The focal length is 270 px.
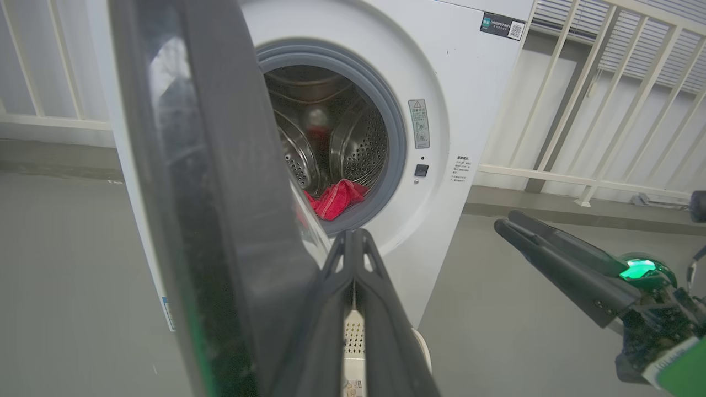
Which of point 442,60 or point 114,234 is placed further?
point 114,234

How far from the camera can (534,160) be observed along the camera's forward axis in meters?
1.684

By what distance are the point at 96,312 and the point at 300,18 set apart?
85.1cm

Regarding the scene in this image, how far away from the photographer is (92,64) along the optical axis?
3.523 ft

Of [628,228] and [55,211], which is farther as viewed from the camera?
[628,228]

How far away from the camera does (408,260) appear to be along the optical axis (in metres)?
0.566

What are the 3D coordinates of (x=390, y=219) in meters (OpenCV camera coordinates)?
(0.073, 0.013, 0.535)

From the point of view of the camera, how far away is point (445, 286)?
936 millimetres

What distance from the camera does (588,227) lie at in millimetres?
1467

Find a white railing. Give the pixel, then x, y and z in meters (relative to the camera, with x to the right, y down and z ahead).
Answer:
(578, 111), at (1.249, -0.568, 1.440)

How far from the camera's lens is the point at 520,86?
4.605 ft

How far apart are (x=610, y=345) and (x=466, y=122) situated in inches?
35.27

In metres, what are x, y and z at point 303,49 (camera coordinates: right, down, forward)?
(-0.074, -0.237, 0.382)

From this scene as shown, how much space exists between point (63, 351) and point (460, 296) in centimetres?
107.1

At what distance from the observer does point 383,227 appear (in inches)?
21.35

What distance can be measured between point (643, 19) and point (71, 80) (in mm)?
2552

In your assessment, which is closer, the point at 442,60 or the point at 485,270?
the point at 442,60

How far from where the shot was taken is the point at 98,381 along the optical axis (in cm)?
52.9
